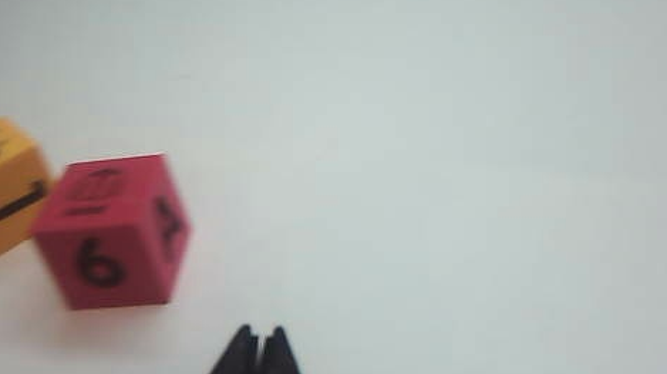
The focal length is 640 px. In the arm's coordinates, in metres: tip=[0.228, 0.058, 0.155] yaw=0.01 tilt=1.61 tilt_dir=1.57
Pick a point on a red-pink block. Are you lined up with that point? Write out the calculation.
Red-pink block: at (111, 225)
Going straight down, the gripper lands: below the image
Offset right in the image ~ -0.098 m
Offset up in the image ~ 0.150 m
Image right, in the arm's axes = (cos(yaw), sin(yaw)) = (cos(0.01), sin(0.01)) = (1.000, 0.010)
Image up, in the arm's axes = (-sin(yaw), cos(yaw)) = (-0.010, 1.000)
Move = offset right * image right + offset up * image up = -0.098 * (1.000, 0.010) + 0.150 * (-0.010, 1.000) = (-0.100, 0.149) m
Target = tip + move = (0.228, 0.058) + (-0.100, 0.149) = (0.128, 0.207) m
Length of the move = sqrt((-0.100)**2 + 0.149**2) = 0.179 m
Lined up (within 0.02 m)? 0.179 >= 0.02, so no
